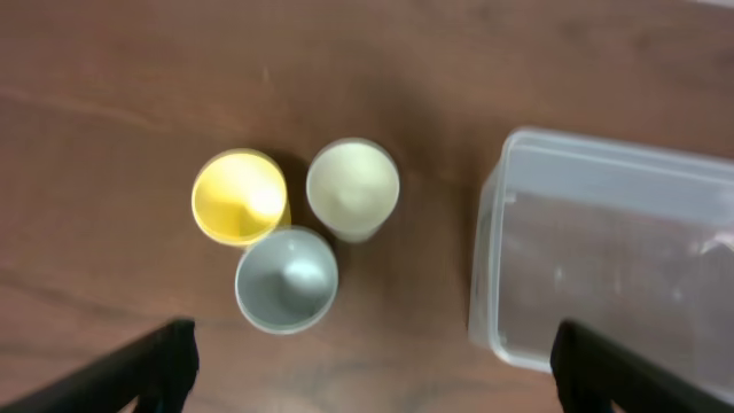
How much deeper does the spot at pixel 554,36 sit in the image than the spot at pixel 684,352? About 12.1 cm
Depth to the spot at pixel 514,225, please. About 38.8 cm
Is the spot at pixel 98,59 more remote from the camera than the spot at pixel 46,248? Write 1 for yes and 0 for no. 1
